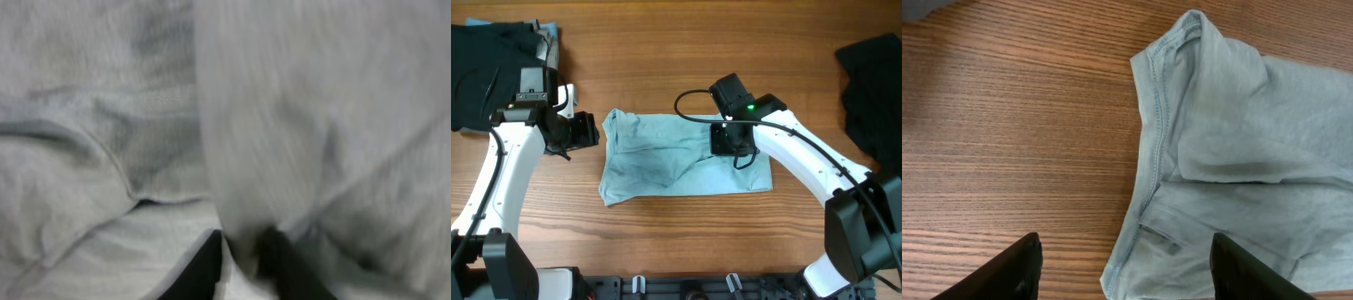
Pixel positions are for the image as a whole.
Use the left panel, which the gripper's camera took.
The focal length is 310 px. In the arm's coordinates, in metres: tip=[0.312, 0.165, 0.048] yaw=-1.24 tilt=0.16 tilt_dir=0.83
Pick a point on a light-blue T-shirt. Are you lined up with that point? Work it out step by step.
Light-blue T-shirt: at (327, 104)
Where the gripper would land: (257, 174)
Offset right in the picture ~ 0.031 m
Offset up in the picture ~ 0.033 m
Picture right, in the arm's axes = (cos(yaw), sin(yaw)) = (cos(-1.24), sin(-1.24)) = (0.325, -0.946)
Picture up, in the arm's axes = (-sin(yaw), cos(yaw)) = (0.946, 0.325)
Move = offset right * picture right + offset up * picture up = 0.031 * (0.325, -0.946) + 0.033 * (0.946, 0.325) = (0.041, -0.019) m
New position = tip + move = (0.312, 0.165) + (0.041, -0.019) = (0.353, 0.146) m
Distance to move = sqrt(0.041**2 + (-0.019)**2) = 0.045 m
Lined up (within 0.02 m)? 0.045 >= 0.02, so no
